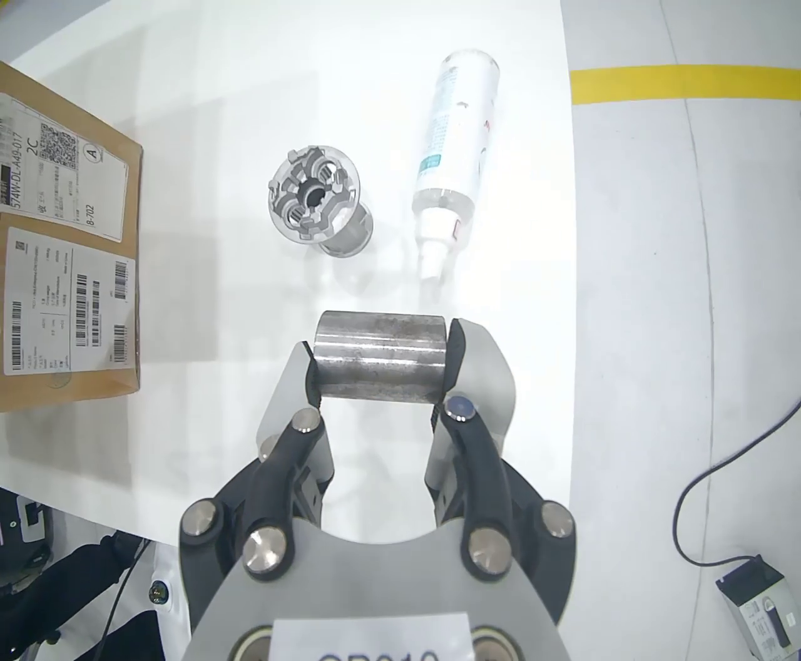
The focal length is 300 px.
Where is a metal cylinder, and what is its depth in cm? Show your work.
Pixel: (374, 374)
Edge pixels: (377, 400), (381, 313)
Span in the image = sqrt((381 - 377)^2 + (400 - 313)^2) = 87 px
True span ≈ 3.3 cm
Depth = focal length * true span / span in the image = 300 * 3.3 / 87 = 11.4 cm
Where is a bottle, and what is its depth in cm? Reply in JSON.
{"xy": [457, 139], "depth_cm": 17.5}
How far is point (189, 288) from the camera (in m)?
0.260
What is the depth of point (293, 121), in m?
0.238
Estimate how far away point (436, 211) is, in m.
0.182
